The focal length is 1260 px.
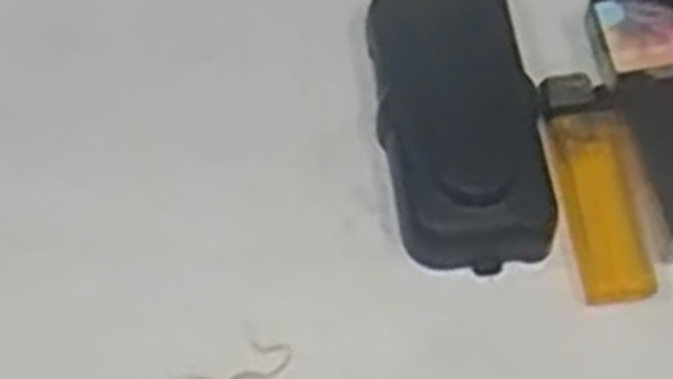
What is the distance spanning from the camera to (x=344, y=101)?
0.434 m

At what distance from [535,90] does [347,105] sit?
0.210ft

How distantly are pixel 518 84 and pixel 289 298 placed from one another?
0.347 ft

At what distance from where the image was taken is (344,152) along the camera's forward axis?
1.392 feet

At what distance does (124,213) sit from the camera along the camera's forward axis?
1.390ft

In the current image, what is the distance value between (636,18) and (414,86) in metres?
0.080

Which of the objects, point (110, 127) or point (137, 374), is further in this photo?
point (110, 127)

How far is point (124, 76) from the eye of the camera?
1.464 ft

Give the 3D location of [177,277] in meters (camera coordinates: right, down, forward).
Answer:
(-0.052, 0.029, 0.411)

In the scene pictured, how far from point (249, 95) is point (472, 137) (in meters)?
0.082

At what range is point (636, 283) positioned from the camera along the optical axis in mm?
401

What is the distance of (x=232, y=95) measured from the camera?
44.1cm

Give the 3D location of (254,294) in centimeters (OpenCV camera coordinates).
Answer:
(-2.6, 3.4, 40.5)

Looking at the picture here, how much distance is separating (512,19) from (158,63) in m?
0.126

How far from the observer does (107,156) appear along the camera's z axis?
433 mm

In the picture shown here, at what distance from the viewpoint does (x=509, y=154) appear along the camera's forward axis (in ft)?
1.334

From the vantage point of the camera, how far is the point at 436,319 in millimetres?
402

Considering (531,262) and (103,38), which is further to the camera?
(103,38)

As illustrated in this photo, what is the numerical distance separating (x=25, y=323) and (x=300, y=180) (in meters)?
0.100

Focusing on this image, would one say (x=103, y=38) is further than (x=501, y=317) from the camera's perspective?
Yes

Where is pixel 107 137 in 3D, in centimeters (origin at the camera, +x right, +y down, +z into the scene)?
(-7.9, -1.8, 43.6)
